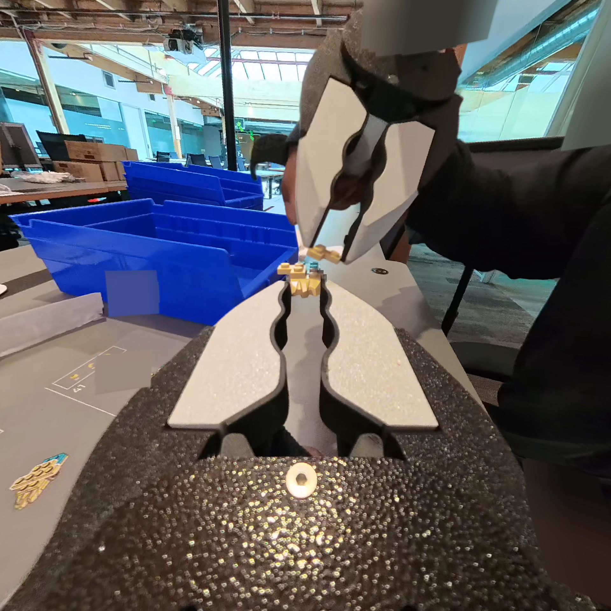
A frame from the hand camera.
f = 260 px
Between point (350,179) and point (31,20), how far is it, in cm? -> 816.8 centimeters
Determine the distance from point (489,533) to point (398,277). (Unit: cm) -> 49.2 centimeters
Please report the distance between the lens and point (489,533). (Unit: cm) -> 4.3 centimeters
Is point (398,277) or point (349,159) the nearer one? -> Point (349,159)
How far away from the viewer does point (350,179) sit, in cm? -> 19.0 centimeters
